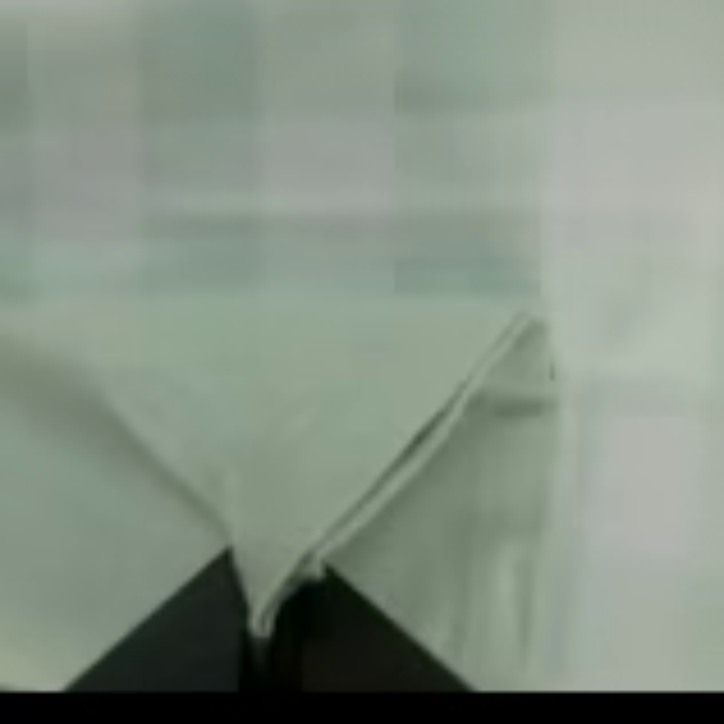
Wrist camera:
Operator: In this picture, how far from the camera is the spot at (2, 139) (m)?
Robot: I'd estimate 0.330 m.
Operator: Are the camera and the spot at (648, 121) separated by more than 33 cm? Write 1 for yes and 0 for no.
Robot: 0
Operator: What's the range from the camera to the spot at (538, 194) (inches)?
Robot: 10.7 in, roughly.
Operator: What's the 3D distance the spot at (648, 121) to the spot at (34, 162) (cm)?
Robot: That's roughly 18.5 cm.
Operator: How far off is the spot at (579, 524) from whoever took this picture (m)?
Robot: That's 0.287 m.
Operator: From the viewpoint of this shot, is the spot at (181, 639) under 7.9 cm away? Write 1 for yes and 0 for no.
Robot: 0
